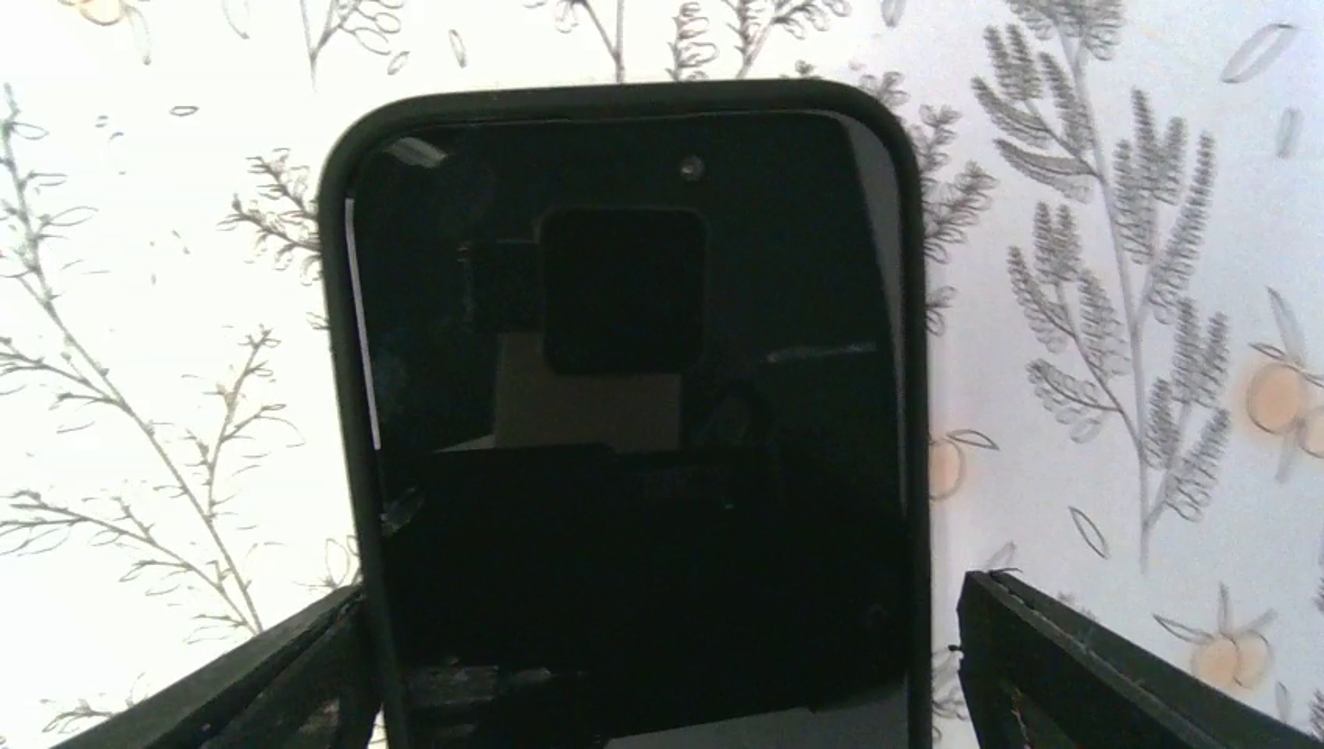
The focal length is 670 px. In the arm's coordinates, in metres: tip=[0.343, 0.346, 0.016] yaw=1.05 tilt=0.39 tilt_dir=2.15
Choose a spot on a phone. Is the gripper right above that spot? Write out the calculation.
Phone: pixel (622, 256)
Going straight down, the gripper lands at: (672, 603)
Error right in the picture ~ -0.006 m
Error up in the picture ~ 0.051 m
Picture right, in the arm's axes = (cos(yaw), sin(yaw)) = (cos(1.05), sin(1.05)) = (0.498, 0.867)
Picture up, in the arm's axes = (-sin(yaw), cos(yaw)) = (-0.867, 0.498)
Move = error right * picture right + error up * picture up = -0.006 * (0.498, 0.867) + 0.051 * (-0.867, 0.498) = (-0.047, 0.020) m
Goal = tip + move = (0.343, 0.346) + (-0.047, 0.020) = (0.296, 0.366) m
Distance to move = sqrt((-0.047)**2 + 0.020**2) = 0.051 m
Lined up (within 0.02 m)? 0.051 >= 0.02, so no
